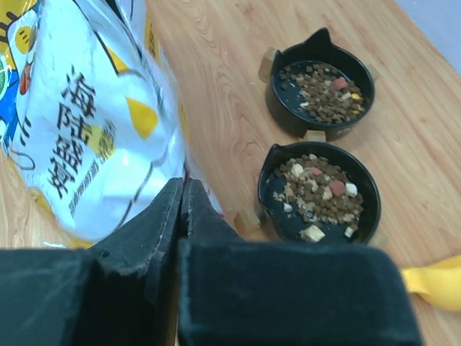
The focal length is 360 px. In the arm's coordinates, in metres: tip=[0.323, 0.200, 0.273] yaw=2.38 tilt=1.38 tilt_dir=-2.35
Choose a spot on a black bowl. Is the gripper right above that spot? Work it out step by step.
Black bowl: pixel (313, 52)
Spot straight below the gripper: (175, 281)
Offset right in the image: about 0.177 m
Offset up in the image: about 0.281 m
Image right, in the arm's axes = (cos(yaw), sin(yaw)) = (cos(2.38), sin(2.38)) = (-0.724, 0.690)
Image up, in the arm's axes = (-sin(yaw), cos(yaw)) = (-0.690, -0.724)
Move = offset right * image right + offset up * image up = 0.177 * (-0.724, 0.690) + 0.281 * (-0.690, -0.724) = (-0.322, -0.081) m
Target = tip + move = (0.323, 0.200) + (-0.322, -0.081) = (0.001, 0.119) m
Length of the move = sqrt((-0.322)^2 + (-0.081)^2) = 0.332 m
Lined up (within 0.02 m)? 0.332 >= 0.02, so no
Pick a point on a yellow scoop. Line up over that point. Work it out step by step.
Yellow scoop: pixel (454, 282)
Spot straight below the gripper: (175, 281)
Offset right in the image: about 0.262 m
Offset up in the image: about -0.010 m
Image right, in the arm's axes = (cos(yaw), sin(yaw)) = (cos(2.38), sin(2.38)) = (-0.724, 0.690)
Image up, in the arm's axes = (-sin(yaw), cos(yaw)) = (-0.690, -0.724)
Move = offset right * image right + offset up * image up = 0.262 * (-0.724, 0.690) + (-0.010) * (-0.690, -0.724) = (-0.183, 0.188) m
Target = tip + move = (0.323, 0.200) + (-0.183, 0.188) = (0.140, 0.388) m
Length of the move = sqrt((-0.183)^2 + 0.188^2) = 0.262 m
Lined up to begin with (within 0.02 m)? 0.262 >= 0.02, so no
